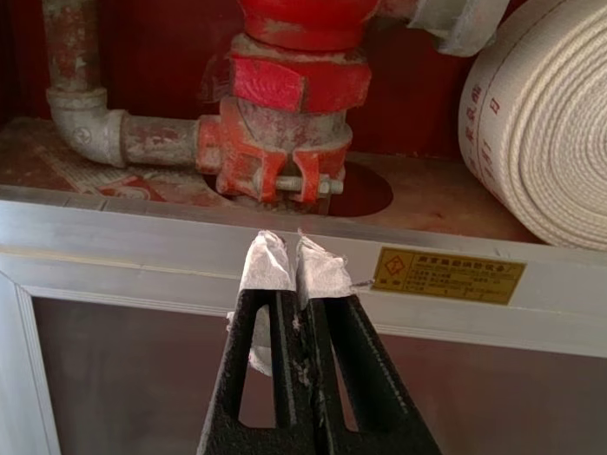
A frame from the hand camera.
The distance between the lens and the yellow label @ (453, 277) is 34.7 centimeters.
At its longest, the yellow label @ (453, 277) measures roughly 8.8 centimeters.
